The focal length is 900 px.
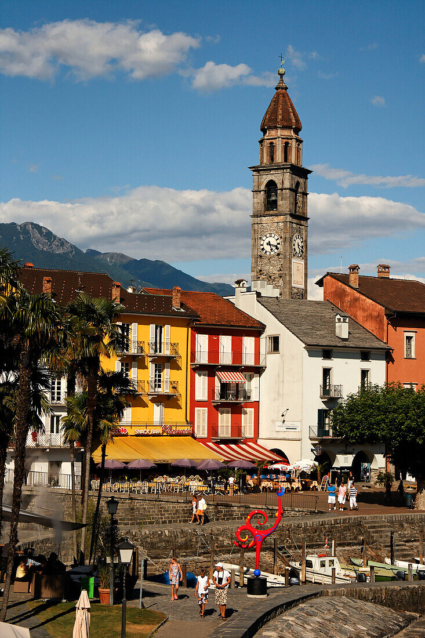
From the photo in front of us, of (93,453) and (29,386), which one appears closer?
(29,386)

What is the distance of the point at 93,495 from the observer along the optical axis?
47.1 m

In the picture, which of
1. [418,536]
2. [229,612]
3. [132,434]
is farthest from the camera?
[132,434]

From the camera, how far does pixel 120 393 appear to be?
131 feet

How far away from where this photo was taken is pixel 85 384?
129 feet

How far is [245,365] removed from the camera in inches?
2506

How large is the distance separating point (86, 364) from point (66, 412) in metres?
18.4

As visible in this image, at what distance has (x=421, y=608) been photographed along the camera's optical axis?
37469 mm

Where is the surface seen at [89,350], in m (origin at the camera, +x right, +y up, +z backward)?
(-5.08, -1.27, -37.16)

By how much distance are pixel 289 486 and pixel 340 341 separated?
13.2 m

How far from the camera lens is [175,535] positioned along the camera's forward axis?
41125 millimetres

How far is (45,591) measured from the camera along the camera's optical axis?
91.5ft

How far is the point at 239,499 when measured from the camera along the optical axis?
165 feet

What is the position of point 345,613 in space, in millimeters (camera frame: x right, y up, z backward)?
(4858, -10720, -32938)

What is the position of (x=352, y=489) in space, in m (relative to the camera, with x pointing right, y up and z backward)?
(7.69, -9.37, -49.78)

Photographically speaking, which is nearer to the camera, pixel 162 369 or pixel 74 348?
pixel 74 348

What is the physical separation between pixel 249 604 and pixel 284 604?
3.97 feet

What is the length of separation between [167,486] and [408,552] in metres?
14.3

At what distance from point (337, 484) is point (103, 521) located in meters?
25.9

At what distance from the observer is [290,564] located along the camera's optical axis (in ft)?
133

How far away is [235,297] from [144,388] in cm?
1262

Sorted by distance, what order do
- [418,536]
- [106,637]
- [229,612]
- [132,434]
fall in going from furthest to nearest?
[132,434] > [418,536] > [229,612] > [106,637]

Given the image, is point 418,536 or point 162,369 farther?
point 162,369
